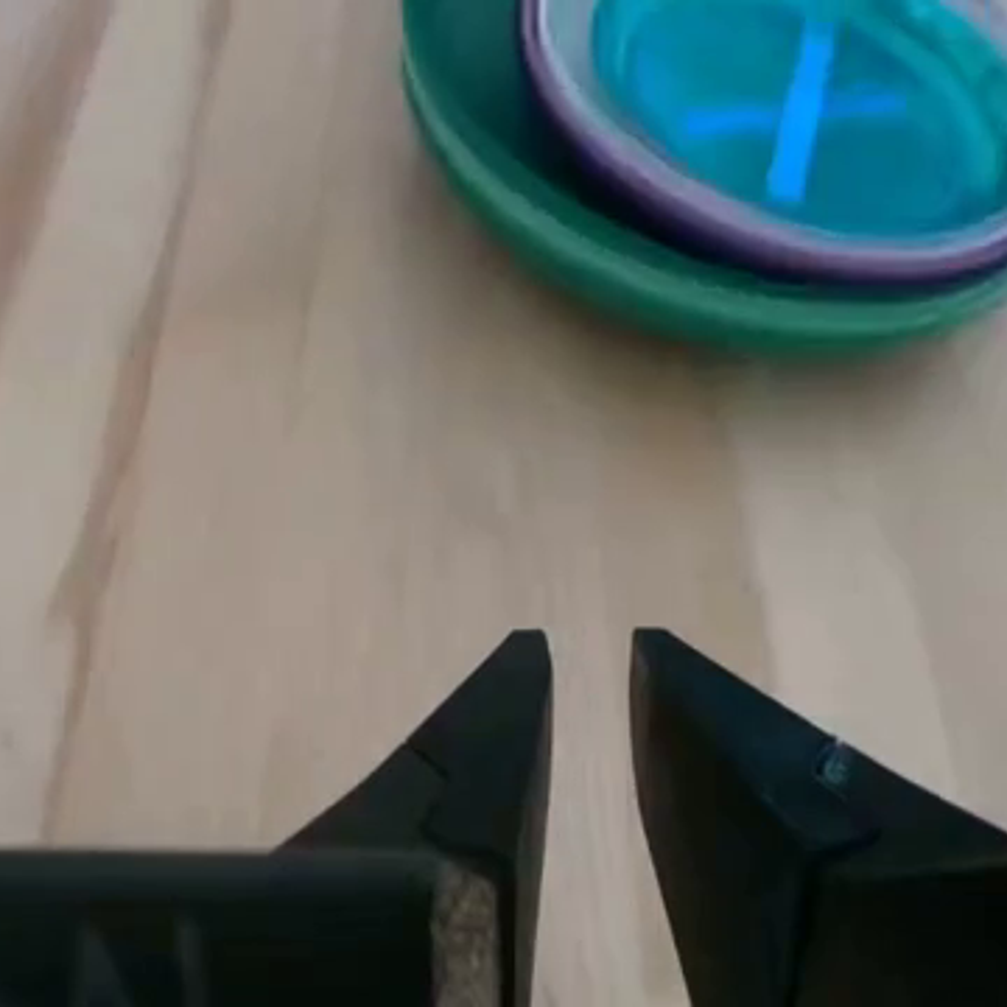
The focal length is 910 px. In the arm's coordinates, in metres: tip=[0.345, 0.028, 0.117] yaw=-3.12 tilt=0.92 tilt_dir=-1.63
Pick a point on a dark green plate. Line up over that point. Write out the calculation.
Dark green plate: at (689, 297)
Spot straight below the gripper: (480, 866)
Gap right in the picture: about 0.055 m
Gap up in the picture: about 0.152 m
Picture right, in the arm's axes = (cos(yaw), sin(yaw)) = (cos(-3.12), sin(-3.12)) = (-1.000, -0.022)
Picture up, in the arm's axes = (-sin(yaw), cos(yaw)) = (0.022, -1.000)
Move = gap right * picture right + gap up * picture up = 0.055 * (-1.000, -0.022) + 0.152 * (0.022, -1.000) = (-0.052, -0.153) m
New position = tip + move = (0.345, 0.028) + (-0.052, -0.153) = (0.293, -0.125) m
Length of the move = sqrt((-0.052)^2 + (-0.153)^2) = 0.162 m
Lined up to begin with (within 0.02 m)? 0.162 >= 0.02, so no
